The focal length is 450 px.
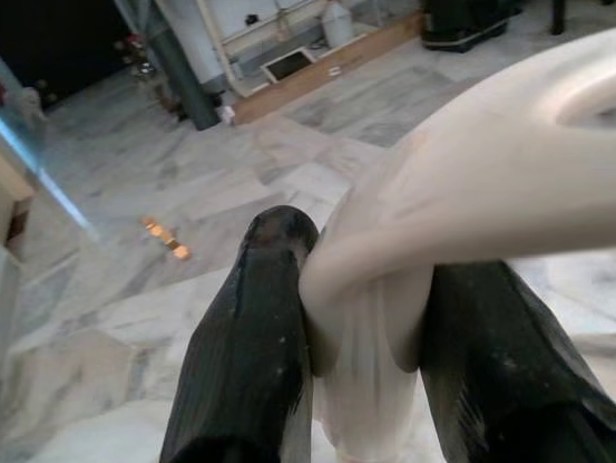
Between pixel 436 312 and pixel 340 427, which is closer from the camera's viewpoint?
pixel 436 312

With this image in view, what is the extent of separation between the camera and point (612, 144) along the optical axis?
0.222 feet

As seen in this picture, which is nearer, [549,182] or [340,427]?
[549,182]

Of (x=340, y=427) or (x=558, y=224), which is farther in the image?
(x=340, y=427)

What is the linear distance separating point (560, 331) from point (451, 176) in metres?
0.031

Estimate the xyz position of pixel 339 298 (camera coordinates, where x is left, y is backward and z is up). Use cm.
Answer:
(-0.4, -6.5, -1.0)

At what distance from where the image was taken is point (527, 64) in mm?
85

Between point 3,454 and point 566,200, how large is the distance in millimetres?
1354

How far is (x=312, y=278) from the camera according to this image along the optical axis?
0.217 feet

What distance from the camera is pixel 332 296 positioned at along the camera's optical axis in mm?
65

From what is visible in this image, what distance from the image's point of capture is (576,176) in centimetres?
6.8

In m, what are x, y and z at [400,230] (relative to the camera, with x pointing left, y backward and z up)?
(-0.015, -0.075, 0.000)

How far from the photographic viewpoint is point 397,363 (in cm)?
7.7

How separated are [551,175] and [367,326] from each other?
3.7 centimetres

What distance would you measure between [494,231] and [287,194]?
1.407m

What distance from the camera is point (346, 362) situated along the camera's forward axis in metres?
0.074

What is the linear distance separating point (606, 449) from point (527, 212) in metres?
0.040

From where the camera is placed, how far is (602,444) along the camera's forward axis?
0.235 ft

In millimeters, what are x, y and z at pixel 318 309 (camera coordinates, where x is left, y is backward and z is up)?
(-1, -67, -12)

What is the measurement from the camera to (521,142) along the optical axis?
0.074 metres

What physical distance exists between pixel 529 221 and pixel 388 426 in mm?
54
